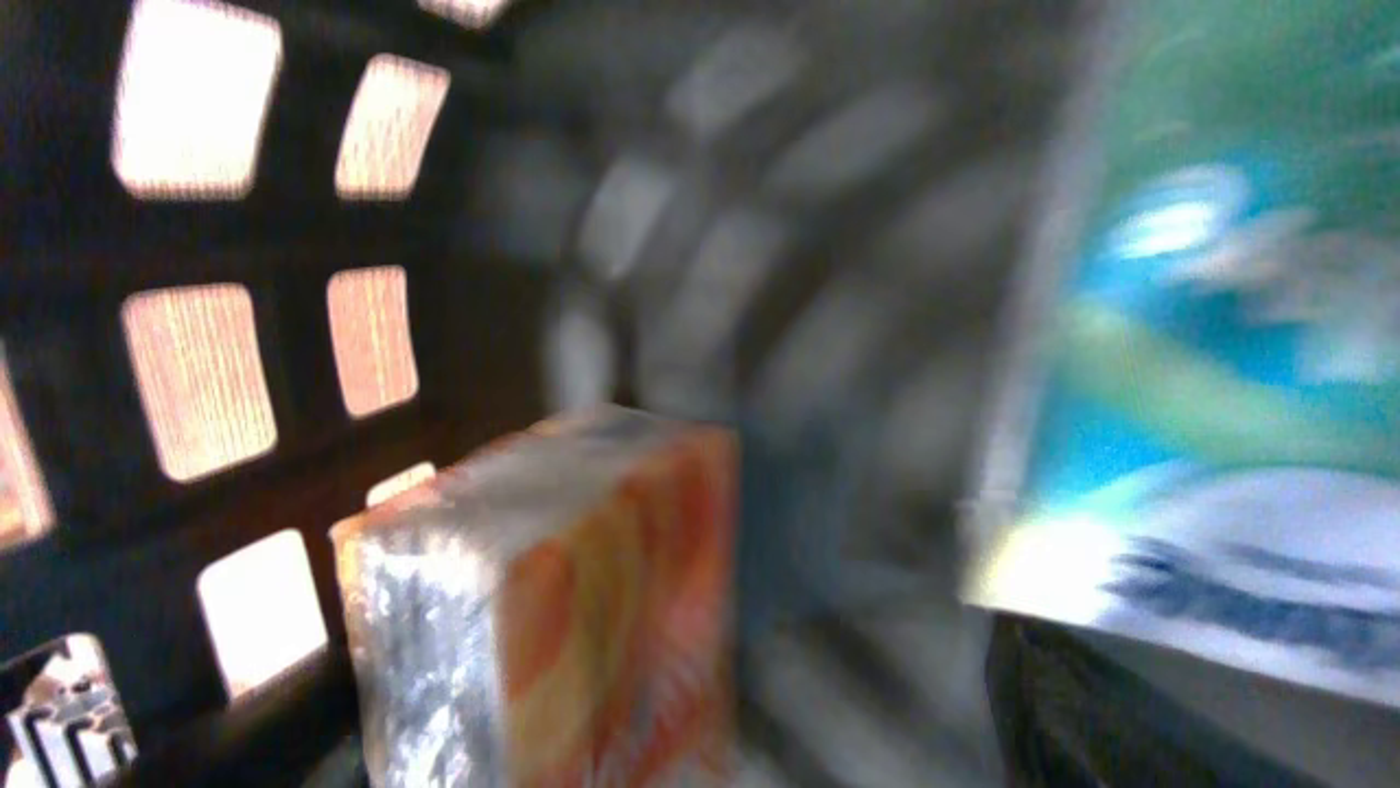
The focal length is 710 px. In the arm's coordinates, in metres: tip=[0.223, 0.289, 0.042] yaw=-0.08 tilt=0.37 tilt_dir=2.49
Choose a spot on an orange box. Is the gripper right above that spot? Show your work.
Orange box: at (547, 613)
Spot straight below the gripper: (731, 586)
Error right in the image: about -0.007 m
Error up in the image: about 0.020 m (measured parallel to the ground, though from here the point appears below the landing spot)
Image right, in the arm's axes = (cos(yaw), sin(yaw)) = (cos(-0.08), sin(-0.08)) = (0.997, -0.080)
Image up, in the arm's axes = (-sin(yaw), cos(yaw)) = (0.080, 0.997)
Move = error right * image right + error up * image up = -0.007 * (0.997, -0.080) + 0.020 * (0.080, 0.997) = (-0.005, 0.021) m
Target = tip + move = (0.223, 0.289) + (-0.005, 0.021) = (0.218, 0.310) m
Distance to move = sqrt((-0.005)^2 + 0.021^2) = 0.022 m
Lined up (within 0.02 m)? 0.022 >= 0.02, so no
